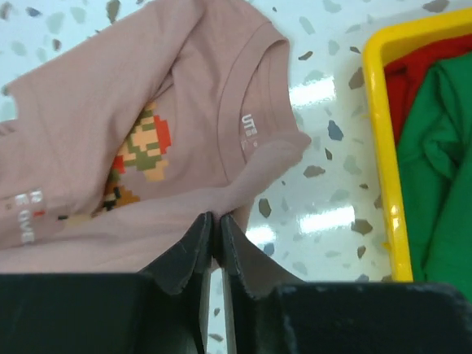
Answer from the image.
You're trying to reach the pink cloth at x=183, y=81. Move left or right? To bring the tool in line with the pink cloth, nudge it left.
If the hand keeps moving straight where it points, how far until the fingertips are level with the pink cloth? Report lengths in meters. The along-axis distance from the fingertips to the pink cloth works out to 0.205 m.
